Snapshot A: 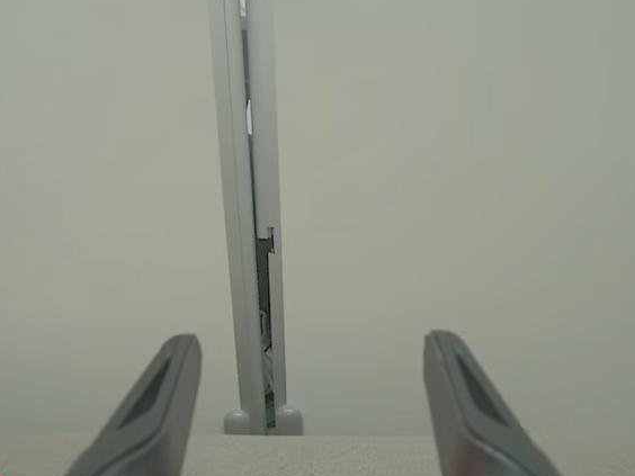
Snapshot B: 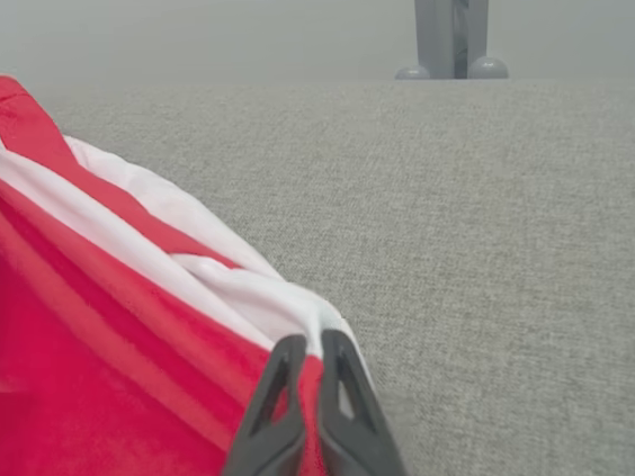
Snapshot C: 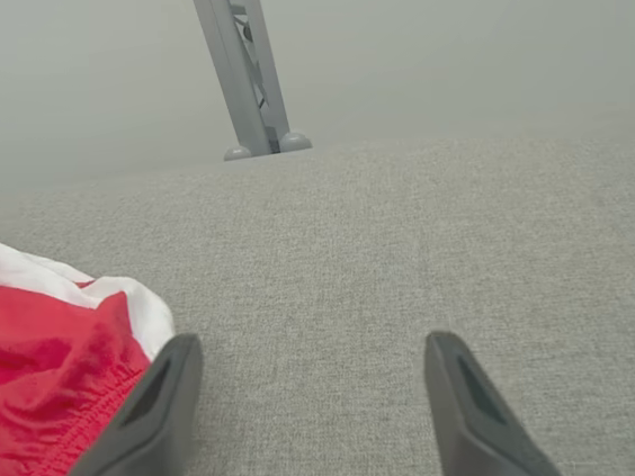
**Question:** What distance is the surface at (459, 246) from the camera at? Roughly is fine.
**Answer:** 268 mm

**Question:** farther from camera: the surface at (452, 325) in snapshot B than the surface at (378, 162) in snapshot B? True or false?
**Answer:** false

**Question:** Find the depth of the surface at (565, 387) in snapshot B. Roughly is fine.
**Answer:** 133 mm

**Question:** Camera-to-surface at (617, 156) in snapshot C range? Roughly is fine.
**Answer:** 319 mm

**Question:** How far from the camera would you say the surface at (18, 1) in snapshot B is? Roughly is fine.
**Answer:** 682 mm

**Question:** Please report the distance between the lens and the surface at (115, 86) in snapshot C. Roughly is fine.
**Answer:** 675 mm

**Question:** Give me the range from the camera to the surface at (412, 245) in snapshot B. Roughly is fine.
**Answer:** 182 mm

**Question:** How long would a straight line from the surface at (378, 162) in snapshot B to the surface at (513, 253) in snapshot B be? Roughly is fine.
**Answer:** 75 mm

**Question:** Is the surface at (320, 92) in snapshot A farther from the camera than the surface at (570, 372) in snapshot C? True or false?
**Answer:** true

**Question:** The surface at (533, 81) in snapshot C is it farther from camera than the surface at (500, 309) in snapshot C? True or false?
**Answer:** true

